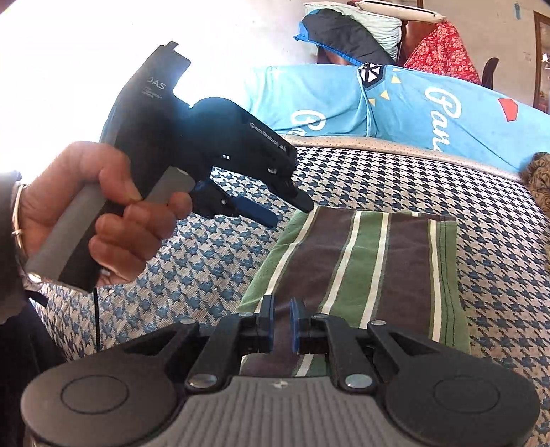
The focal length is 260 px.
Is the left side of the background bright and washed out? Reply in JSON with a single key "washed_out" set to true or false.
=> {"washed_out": true}
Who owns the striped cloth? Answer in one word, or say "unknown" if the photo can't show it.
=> Unknown
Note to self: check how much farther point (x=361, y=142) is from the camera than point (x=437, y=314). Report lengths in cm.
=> 34.4 centimetres behind.
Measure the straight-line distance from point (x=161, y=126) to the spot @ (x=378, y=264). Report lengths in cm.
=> About 19.3 centimetres apart.
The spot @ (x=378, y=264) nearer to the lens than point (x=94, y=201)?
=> No.
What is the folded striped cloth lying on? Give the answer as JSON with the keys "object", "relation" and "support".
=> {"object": "folded striped cloth", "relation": "on", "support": "patterned bed cover"}
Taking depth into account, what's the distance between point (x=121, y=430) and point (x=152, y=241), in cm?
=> Looks like 12.5 centimetres.
